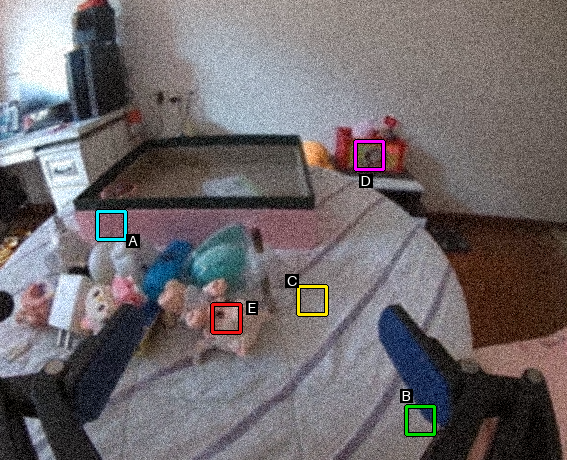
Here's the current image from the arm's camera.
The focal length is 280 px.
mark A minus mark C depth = 42 mm
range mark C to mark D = 1195 mm
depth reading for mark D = 1282 mm
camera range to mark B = 138 mm
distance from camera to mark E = 181 mm
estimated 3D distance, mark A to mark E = 193 mm
